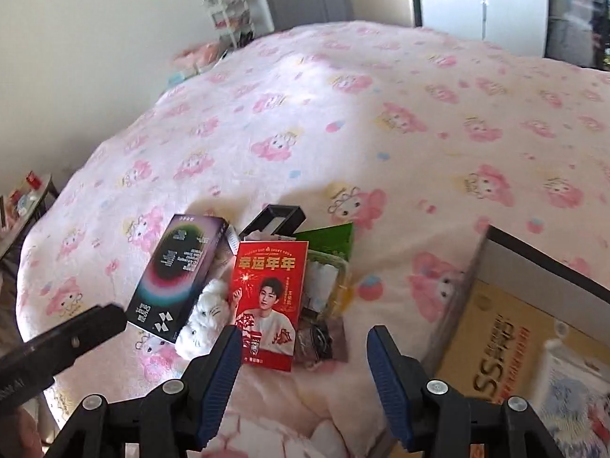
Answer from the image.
Q: Camera distance of the pink cartoon blanket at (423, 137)? [cm] Leave out the unit.
A: 43.4
Q: What size is the red booklet along its longest edge? [cm] Leave out the unit.
A: 13.5
Q: How distant is the red booklet at (267, 274) from the pink cartoon blanket at (423, 137)? [cm] Leave out the unit.
A: 35.1
